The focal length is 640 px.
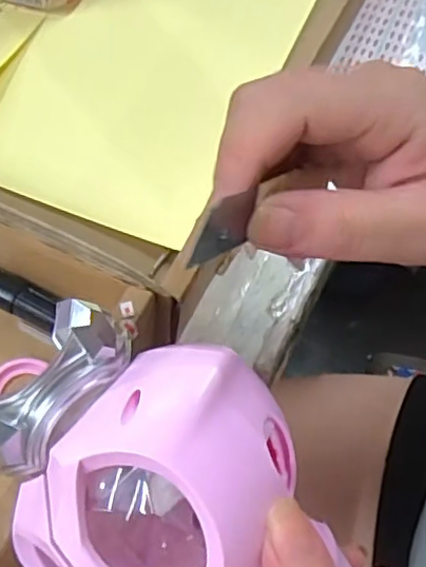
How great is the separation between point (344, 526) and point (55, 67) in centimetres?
32.4

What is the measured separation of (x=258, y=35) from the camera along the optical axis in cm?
39.9

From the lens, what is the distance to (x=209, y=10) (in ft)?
1.34

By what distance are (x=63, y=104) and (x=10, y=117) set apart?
31 mm

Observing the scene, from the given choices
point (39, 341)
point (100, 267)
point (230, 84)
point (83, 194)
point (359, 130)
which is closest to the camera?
point (359, 130)

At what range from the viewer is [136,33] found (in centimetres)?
39.2

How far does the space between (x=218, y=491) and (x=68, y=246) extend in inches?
5.68

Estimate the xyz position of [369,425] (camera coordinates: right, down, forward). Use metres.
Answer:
(0.104, 0.095, 0.427)

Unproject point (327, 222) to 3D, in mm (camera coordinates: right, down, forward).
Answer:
(33, -17, 188)

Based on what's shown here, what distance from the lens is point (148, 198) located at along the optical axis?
1.126 ft

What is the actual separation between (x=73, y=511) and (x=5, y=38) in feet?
1.02

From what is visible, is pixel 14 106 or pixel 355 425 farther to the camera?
pixel 355 425

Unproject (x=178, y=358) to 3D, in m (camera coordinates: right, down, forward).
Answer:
(-0.010, 0.022, 0.187)

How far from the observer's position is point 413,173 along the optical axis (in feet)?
0.65

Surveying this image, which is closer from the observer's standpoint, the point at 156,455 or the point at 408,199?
the point at 156,455

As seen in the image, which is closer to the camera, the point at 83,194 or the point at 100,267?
the point at 100,267

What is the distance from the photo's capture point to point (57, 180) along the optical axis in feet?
1.12

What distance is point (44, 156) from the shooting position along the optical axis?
0.35m

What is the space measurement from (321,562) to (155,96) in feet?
0.92

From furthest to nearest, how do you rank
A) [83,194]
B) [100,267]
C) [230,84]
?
[230,84] → [83,194] → [100,267]

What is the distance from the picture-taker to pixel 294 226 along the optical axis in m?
0.19

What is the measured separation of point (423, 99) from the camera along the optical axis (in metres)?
0.19

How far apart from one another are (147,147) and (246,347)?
0.13m
